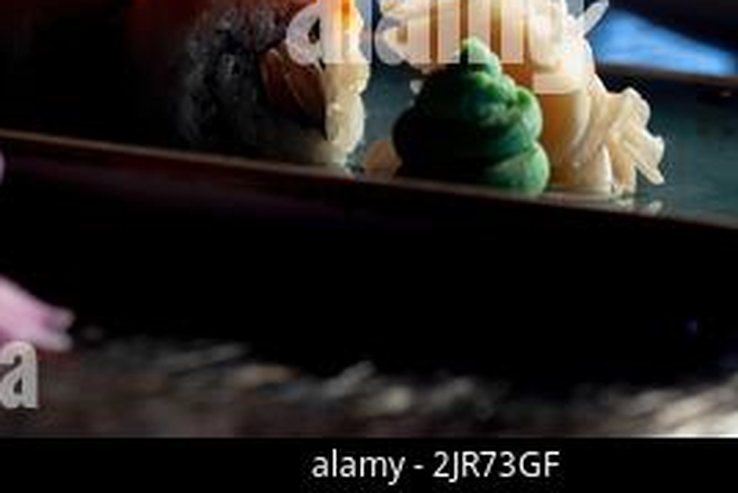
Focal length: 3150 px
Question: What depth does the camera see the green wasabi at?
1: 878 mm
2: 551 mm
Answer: 2: 551 mm

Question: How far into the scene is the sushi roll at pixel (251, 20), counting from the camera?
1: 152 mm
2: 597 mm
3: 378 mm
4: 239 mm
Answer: 2: 597 mm

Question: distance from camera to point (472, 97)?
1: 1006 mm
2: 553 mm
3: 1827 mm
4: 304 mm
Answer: 2: 553 mm

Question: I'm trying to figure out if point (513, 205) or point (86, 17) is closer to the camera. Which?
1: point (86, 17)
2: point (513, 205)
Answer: 2: point (513, 205)

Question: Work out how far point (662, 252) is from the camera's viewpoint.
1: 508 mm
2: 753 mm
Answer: 1: 508 mm

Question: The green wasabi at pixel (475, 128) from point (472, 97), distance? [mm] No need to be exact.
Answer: 6 mm

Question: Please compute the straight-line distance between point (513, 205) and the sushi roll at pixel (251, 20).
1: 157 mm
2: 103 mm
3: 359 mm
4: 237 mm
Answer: 2: 103 mm

